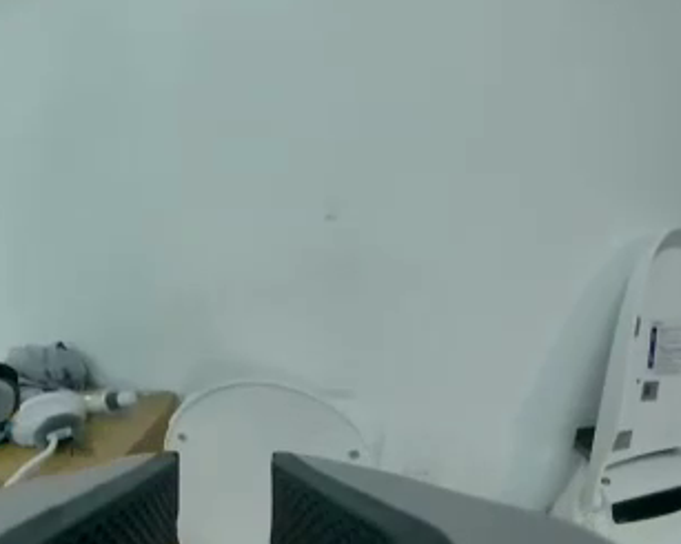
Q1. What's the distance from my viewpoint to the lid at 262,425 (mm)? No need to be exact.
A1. 473

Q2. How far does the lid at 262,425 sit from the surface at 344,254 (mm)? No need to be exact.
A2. 348

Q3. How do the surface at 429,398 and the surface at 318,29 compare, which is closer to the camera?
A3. surface at 318,29

